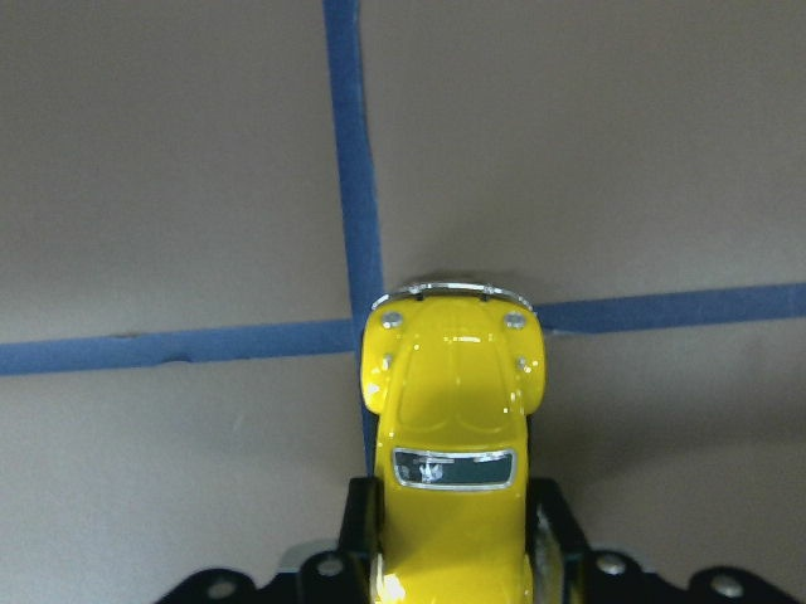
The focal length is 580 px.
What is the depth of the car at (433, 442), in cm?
14.0
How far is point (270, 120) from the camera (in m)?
0.17
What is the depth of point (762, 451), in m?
0.17
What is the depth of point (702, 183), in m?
0.16
